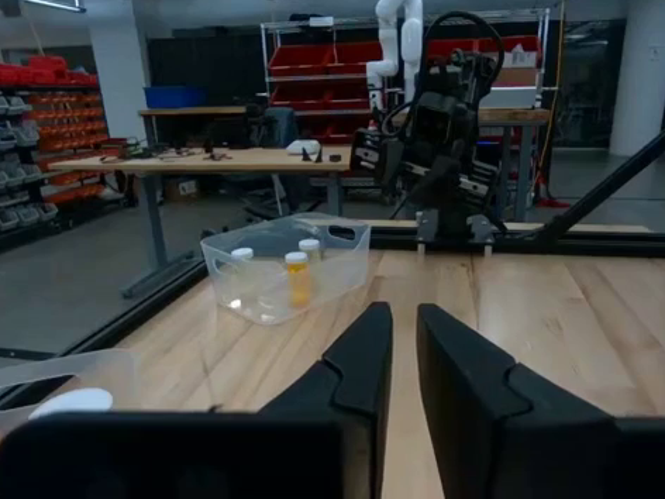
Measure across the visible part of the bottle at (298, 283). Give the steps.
Actual size ~ 6.9 cm
Edges: (295, 253), (302, 307)
Apparent size = sqrt((302 - 295)**2 + (307 - 253)**2) = 54 px
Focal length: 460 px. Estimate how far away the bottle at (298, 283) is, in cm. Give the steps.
Distance = focal length * actual size / apparent size = 460 * 6.9 / 54 = 58.8 cm
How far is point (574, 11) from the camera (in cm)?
458.0
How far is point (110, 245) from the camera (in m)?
3.605
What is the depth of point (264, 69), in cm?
433.1
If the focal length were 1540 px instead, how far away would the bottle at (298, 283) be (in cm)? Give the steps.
Distance = focal length * actual size / apparent size = 1540 * 6.9 / 54 = 196.8 cm
